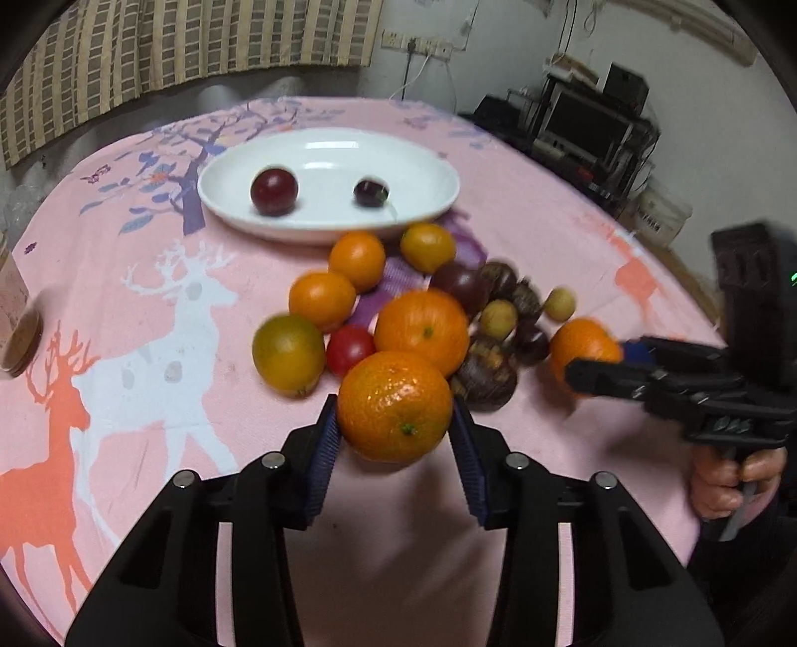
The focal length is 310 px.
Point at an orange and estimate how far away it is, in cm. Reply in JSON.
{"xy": [395, 406], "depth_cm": 9.9}
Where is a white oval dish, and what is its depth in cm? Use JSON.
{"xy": [329, 184], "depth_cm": 28.6}
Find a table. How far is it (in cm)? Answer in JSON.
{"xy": [150, 398], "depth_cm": 12.5}
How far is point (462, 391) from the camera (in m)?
0.147
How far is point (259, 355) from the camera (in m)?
0.131
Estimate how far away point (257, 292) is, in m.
0.188
